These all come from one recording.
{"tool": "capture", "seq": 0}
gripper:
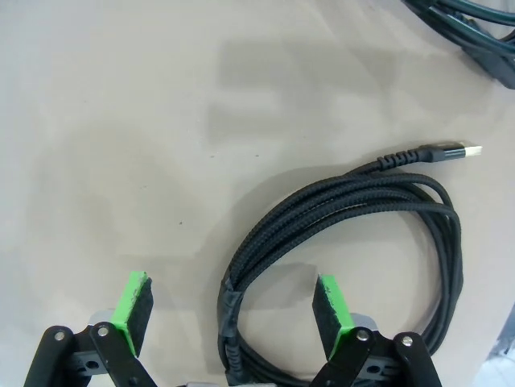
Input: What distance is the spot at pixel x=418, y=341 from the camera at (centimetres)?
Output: 8.2
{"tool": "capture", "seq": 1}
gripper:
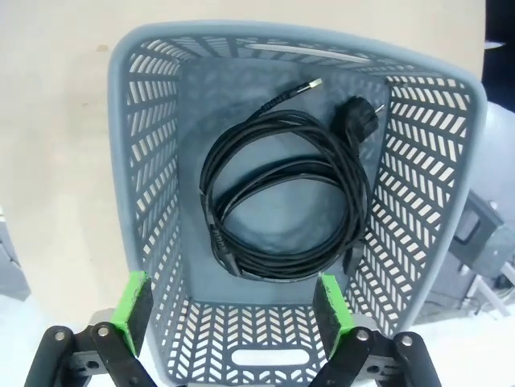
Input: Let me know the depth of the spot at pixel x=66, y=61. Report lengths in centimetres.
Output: 23.5
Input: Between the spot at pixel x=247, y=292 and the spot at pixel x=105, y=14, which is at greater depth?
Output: spot at pixel x=247, y=292
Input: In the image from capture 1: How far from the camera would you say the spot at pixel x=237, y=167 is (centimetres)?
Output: 27.6
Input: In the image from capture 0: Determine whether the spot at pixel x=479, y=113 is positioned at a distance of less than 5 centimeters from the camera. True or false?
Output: false
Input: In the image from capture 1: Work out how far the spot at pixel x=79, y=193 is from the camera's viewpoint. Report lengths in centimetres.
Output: 29.8
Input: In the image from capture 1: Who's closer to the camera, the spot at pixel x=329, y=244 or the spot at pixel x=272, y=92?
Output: spot at pixel x=272, y=92
